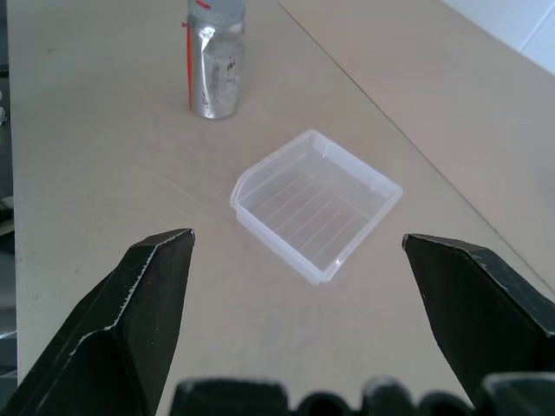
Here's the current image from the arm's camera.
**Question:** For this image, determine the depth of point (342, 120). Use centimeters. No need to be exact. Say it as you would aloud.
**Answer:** forty-two centimetres

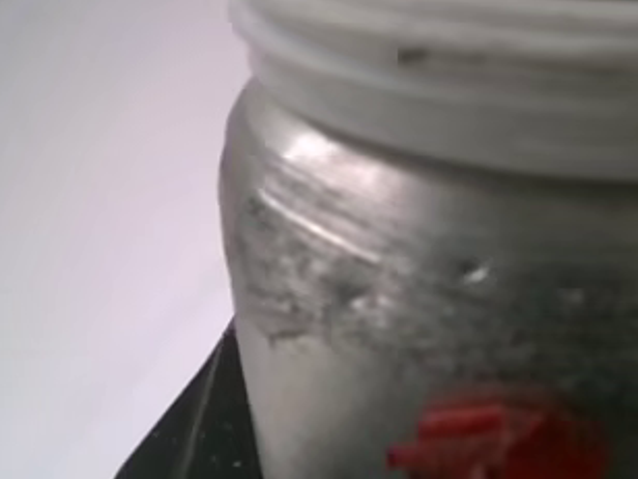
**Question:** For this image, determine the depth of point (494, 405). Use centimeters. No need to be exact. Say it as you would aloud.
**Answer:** five centimetres

